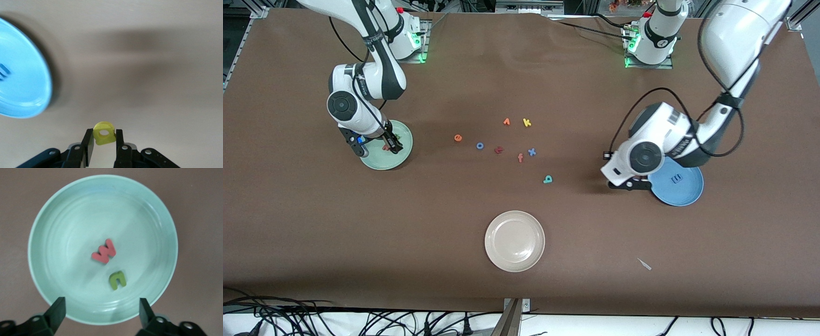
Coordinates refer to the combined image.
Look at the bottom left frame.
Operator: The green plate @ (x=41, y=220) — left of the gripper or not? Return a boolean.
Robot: true
